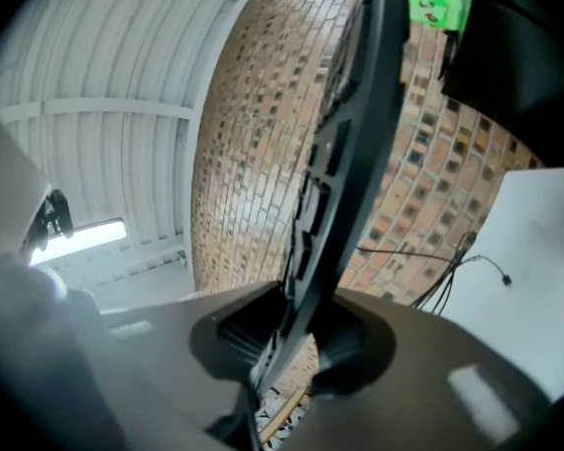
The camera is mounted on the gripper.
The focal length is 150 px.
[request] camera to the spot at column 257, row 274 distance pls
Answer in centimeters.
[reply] Somewhere near 92.8 cm.
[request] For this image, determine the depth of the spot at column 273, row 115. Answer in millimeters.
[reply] Maybe 586 mm.
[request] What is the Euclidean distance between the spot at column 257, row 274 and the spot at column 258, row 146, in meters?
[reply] About 0.741 m apart.
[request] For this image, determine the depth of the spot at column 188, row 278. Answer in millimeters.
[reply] Looks like 2033 mm.
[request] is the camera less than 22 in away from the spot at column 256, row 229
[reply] No.
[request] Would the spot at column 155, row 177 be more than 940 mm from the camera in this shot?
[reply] Yes.
